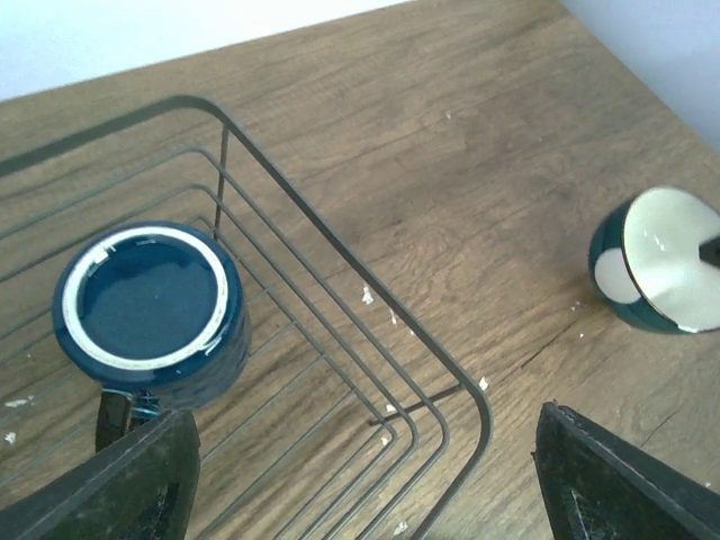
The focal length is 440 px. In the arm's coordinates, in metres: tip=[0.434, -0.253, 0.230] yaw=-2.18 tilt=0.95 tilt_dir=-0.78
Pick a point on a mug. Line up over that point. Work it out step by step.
Mug: at (151, 317)
Going straight down, the gripper lands at: (291, 485)
Gap right in the picture ≈ -0.076 m
Gap up in the picture ≈ 0.064 m
Picture right, in the arm's axes = (cos(yaw), sin(yaw)) = (cos(-2.18), sin(-2.18)) = (-0.572, -0.820)
Picture up, in the arm's axes = (-sin(yaw), cos(yaw)) = (0.820, -0.572)
Move = gap right * picture right + gap up * picture up = -0.076 * (-0.572, -0.820) + 0.064 * (0.820, -0.572) = (0.096, 0.026) m
Goal = tip + move = (0.434, -0.253) + (0.096, 0.026) = (0.530, -0.227) m
Distance to move = sqrt(0.096^2 + 0.026^2) = 0.099 m
Lined up before the move (within 0.02 m)? 0.099 >= 0.02, so no
